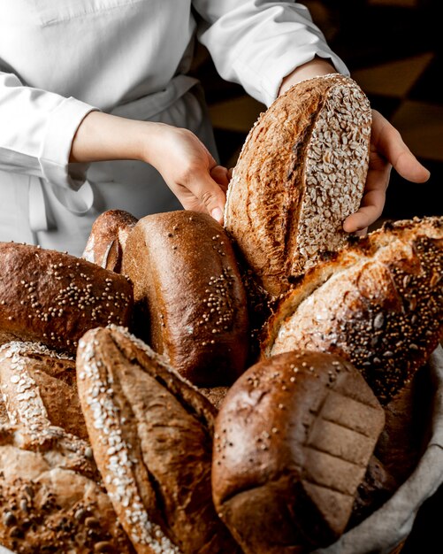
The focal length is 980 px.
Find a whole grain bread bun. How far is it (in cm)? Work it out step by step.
Position in the image: (299, 178)
Edge pixels: (258, 284), (341, 75)
Apparent size = √((341 - 258)² + (284 - 75)²) = 225 px
Real size ≈ 25.0 cm
Distance from the camera = focal length · real size / apparent size = 980 · 25.0 / 225 = 108.9 cm
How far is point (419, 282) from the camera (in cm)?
94.8
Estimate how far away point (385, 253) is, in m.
0.968
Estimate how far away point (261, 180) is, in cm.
108.6
